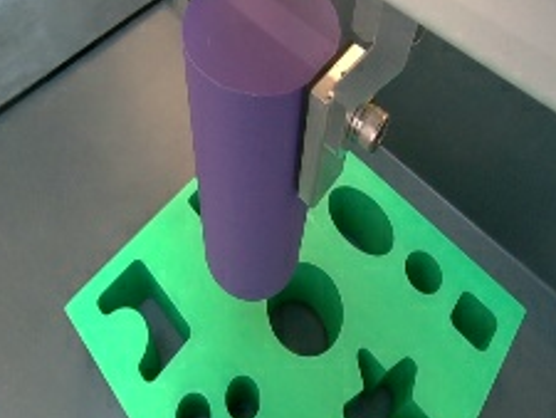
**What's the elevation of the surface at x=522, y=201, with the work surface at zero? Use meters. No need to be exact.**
0.04 m

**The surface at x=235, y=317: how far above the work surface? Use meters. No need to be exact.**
0.05 m

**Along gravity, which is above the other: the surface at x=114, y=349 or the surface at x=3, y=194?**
the surface at x=114, y=349

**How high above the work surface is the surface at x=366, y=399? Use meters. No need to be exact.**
0.00 m

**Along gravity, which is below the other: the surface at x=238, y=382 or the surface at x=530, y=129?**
the surface at x=238, y=382

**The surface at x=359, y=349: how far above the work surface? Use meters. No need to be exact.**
0.05 m

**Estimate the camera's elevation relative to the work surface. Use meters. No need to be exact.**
0.30 m

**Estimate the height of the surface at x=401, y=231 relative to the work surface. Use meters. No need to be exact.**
0.05 m

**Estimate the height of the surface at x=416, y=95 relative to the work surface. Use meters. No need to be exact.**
0.06 m

